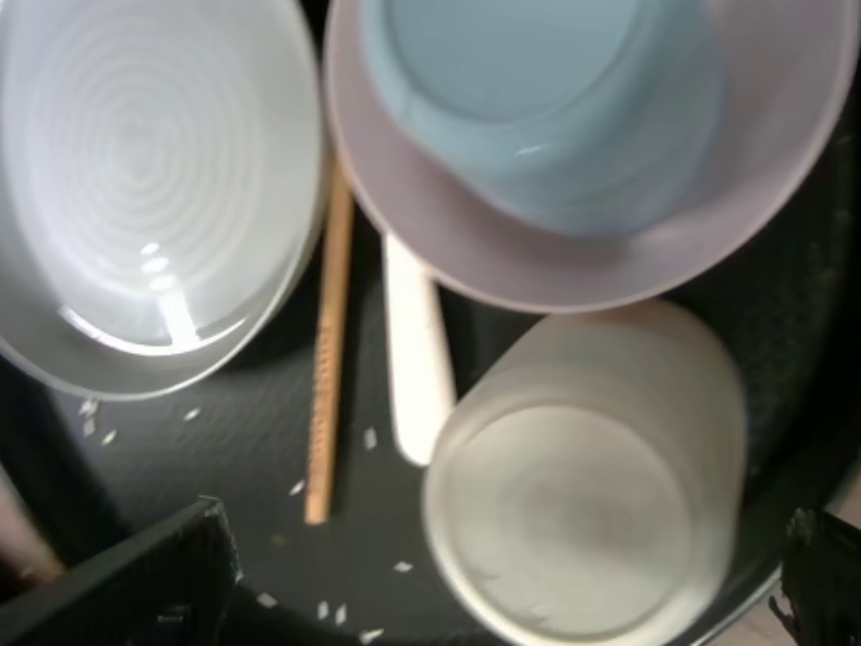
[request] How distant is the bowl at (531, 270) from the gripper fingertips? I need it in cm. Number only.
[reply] 8.2
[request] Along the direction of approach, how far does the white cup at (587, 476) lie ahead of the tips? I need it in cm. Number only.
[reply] 1.0
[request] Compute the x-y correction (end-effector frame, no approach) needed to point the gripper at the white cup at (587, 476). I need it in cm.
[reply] 1.4 right and 0.4 up
